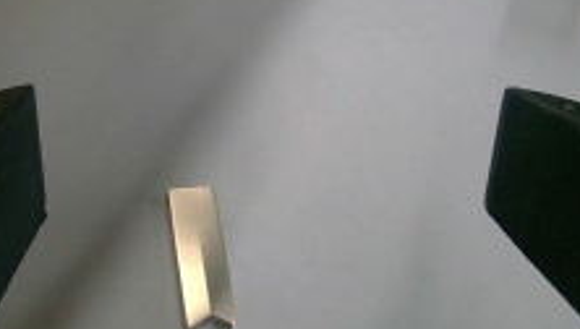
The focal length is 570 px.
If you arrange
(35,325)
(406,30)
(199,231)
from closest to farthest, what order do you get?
(35,325)
(199,231)
(406,30)

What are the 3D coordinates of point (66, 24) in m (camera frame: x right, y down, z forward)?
(-0.064, -0.040, 0.153)

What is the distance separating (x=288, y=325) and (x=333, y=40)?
0.299 ft

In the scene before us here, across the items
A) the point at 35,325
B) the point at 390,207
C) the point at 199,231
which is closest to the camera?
the point at 35,325

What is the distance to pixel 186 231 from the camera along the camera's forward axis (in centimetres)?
14.3

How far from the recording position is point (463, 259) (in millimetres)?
172

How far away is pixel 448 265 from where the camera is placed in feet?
0.56

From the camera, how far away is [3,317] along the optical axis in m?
0.12

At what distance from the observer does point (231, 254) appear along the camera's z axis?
14.7cm

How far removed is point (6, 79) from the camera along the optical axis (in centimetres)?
14.1

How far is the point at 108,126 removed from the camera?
5.79 inches

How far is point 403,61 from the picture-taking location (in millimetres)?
194

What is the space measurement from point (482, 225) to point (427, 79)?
50mm

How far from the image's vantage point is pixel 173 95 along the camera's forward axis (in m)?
0.16

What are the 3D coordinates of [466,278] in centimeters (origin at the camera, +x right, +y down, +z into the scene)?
(4.8, 3.1, 17.0)

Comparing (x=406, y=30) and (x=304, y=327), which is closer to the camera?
(x=304, y=327)

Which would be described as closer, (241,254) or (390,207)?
(241,254)

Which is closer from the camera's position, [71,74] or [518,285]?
[71,74]

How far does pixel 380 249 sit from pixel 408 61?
0.220 feet

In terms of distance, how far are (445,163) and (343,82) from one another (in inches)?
1.56

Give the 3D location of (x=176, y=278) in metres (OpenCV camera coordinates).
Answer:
(-0.028, 0.028, 0.139)

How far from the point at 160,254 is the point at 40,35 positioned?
70 mm

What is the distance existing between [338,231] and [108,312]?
0.212 feet
